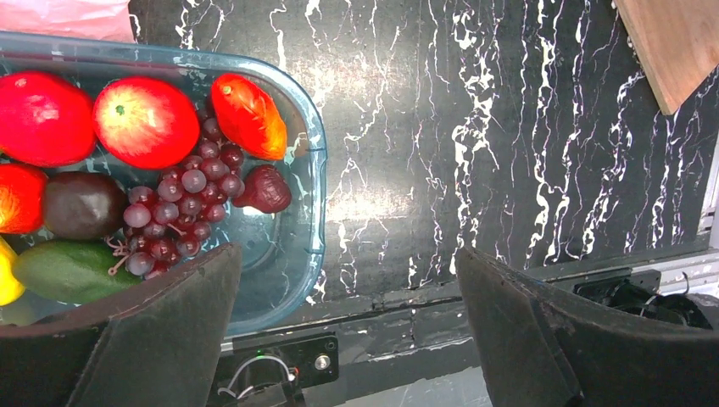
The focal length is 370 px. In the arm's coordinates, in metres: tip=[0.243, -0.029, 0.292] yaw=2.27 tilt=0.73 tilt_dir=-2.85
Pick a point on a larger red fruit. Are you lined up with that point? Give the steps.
Larger red fruit: at (146, 118)
Spot straight below the gripper: (270, 177)
Error right in the picture ≈ -0.101 m
Error up in the picture ≈ 0.056 m
Picture right, in the arm's axes = (cos(yaw), sin(yaw)) = (cos(2.27), sin(2.27)) = (-0.644, 0.765)
Picture up, in the arm's axes = (-sin(yaw), cos(yaw)) = (-0.765, -0.644)
Move = error right · picture right + error up · picture up = -0.101 · (-0.644, 0.765) + 0.056 · (-0.765, -0.644) = (0.022, -0.113) m
New position = tip + move = (0.243, -0.029) + (0.022, -0.113) = (0.265, -0.142) m
Distance to move = √(0.022² + (-0.113)²) = 0.115 m
Lined up (within 0.02 m)? 0.115 ≥ 0.02, so no
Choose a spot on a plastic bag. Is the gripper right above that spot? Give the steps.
Plastic bag: at (83, 19)
Spot straight below the gripper: (270, 177)
Error right in the picture ≈ -0.139 m
Error up in the picture ≈ 0.130 m
Picture right, in the arm's axes = (cos(yaw), sin(yaw)) = (cos(2.27), sin(2.27)) = (-0.644, 0.765)
Picture up, in the arm's axes = (-sin(yaw), cos(yaw)) = (-0.765, -0.644)
Move = error right · picture right + error up · picture up = -0.139 · (-0.644, 0.765) + 0.130 · (-0.765, -0.644) = (-0.010, -0.190) m
New position = tip + move = (0.243, -0.029) + (-0.010, -0.190) = (0.233, -0.219) m
Distance to move = √((-0.010)² + (-0.190)²) = 0.190 m
Lined up (within 0.02 m)? 0.190 ≥ 0.02, so no
